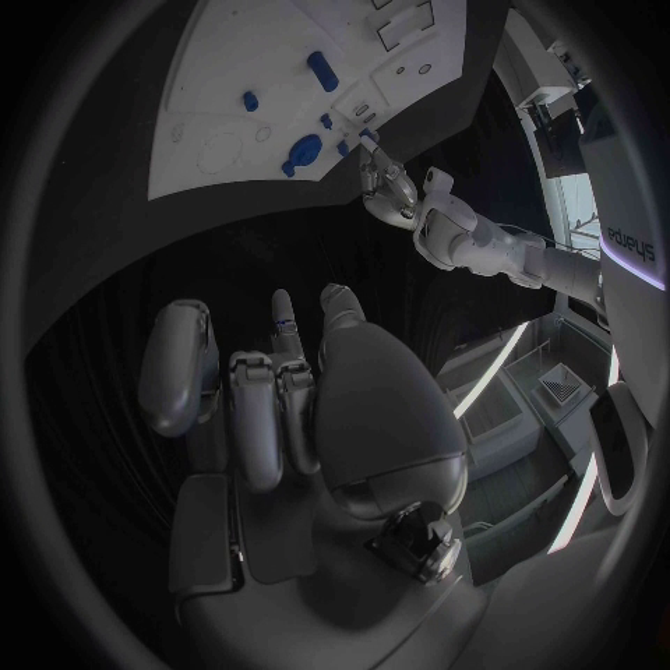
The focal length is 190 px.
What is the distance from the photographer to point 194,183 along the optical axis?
183 mm

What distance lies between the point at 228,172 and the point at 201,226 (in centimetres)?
12.7

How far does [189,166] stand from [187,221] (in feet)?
0.384

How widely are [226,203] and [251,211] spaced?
3.77 inches

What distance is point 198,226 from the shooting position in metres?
0.282

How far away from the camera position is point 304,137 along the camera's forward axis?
0.778 feet

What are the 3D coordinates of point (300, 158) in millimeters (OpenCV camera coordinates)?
(-50, -238, 262)

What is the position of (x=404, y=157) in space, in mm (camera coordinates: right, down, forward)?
(261, -504, 524)

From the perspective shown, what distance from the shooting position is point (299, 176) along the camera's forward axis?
347 millimetres

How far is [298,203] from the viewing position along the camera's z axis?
0.486 m

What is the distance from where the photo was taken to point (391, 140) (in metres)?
0.377

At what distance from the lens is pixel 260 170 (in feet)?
0.841

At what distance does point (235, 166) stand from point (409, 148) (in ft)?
1.813

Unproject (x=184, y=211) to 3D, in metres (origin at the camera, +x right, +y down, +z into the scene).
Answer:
(-0.229, -0.156, 0.219)

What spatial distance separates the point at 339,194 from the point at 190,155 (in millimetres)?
556

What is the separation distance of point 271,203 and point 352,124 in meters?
0.233

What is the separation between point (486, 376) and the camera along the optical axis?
1340 mm

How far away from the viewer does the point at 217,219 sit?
12.12 inches
